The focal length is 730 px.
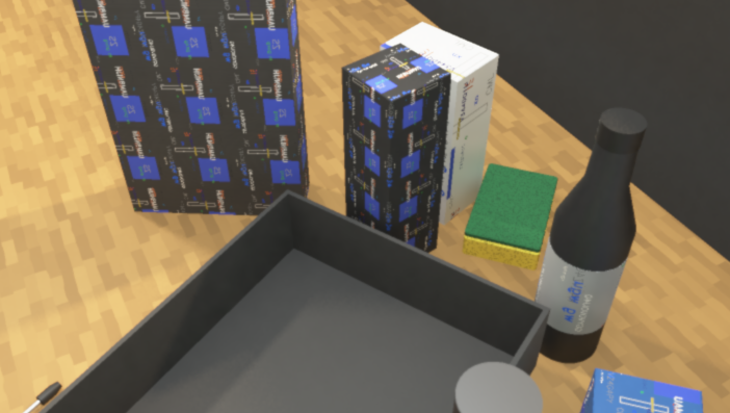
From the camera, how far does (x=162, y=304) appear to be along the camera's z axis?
580 millimetres

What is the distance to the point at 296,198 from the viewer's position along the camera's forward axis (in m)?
0.674

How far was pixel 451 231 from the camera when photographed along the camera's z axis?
2.452 ft

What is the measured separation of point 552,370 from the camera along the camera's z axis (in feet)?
2.043

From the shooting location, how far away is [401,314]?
66.4 centimetres

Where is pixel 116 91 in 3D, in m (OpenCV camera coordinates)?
(-0.227, -0.106, 0.668)

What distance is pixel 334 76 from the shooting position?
37.94 inches

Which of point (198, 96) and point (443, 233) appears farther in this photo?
point (443, 233)

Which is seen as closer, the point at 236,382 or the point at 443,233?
the point at 236,382

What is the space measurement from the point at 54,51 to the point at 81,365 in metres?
0.559

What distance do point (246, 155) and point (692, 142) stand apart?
0.539 metres

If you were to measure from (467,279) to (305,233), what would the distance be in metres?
0.174

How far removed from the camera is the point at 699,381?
0.615 m

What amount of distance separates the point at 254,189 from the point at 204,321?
0.520 ft

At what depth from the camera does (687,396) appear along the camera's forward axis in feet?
1.735

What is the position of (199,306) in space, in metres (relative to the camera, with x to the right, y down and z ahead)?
(-0.141, 0.085, 0.622)

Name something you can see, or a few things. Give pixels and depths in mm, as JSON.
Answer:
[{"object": "sponge", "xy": [510, 216], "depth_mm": 718}, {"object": "bottle", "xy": [591, 241], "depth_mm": 534}, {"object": "plug", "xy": [44, 397], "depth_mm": 594}, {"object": "box", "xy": [395, 143], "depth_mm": 596}]
